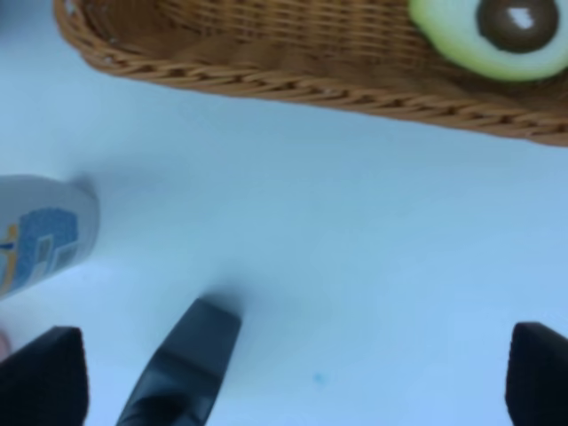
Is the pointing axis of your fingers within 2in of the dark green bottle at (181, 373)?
nope
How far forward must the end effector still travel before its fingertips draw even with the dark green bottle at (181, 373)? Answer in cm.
9.6
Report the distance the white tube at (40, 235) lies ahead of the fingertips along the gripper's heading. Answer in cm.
13.7
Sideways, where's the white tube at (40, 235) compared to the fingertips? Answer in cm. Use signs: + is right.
-12.0
